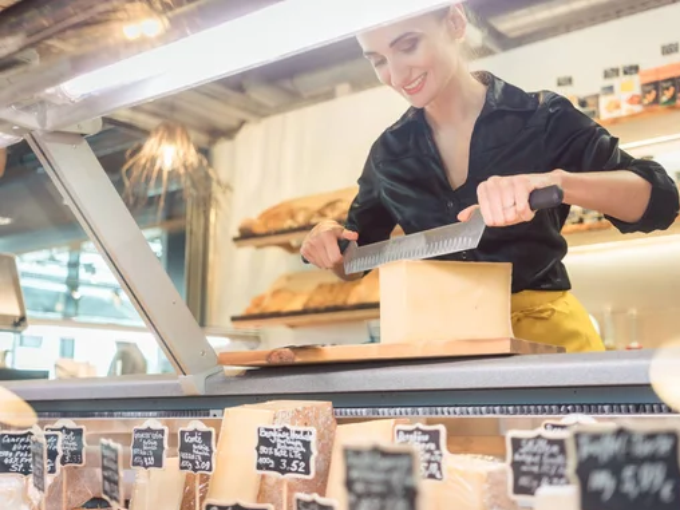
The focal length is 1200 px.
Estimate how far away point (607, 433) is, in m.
1.33
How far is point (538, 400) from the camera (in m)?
1.50
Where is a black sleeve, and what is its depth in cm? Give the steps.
Location: (605, 155)
Opposite edges: (541, 105), (675, 218)
Size in the image = sqrt((675 - 541)^2 + (218 - 105)^2) = 175 px
True size ≈ 30.9 cm
Depth = focal length * true size / size in the image = 1200 * 30.9 / 175 = 211.9 cm
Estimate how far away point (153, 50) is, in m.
1.65
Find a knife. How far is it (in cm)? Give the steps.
Location: (431, 237)
Opposite edges: (305, 261), (562, 200)
Size in the image = sqrt((562 - 305)^2 + (261 - 200)^2) = 264 px
True size ≈ 38.4 cm
Depth = focal length * true size / size in the image = 1200 * 38.4 / 264 = 174.5 cm
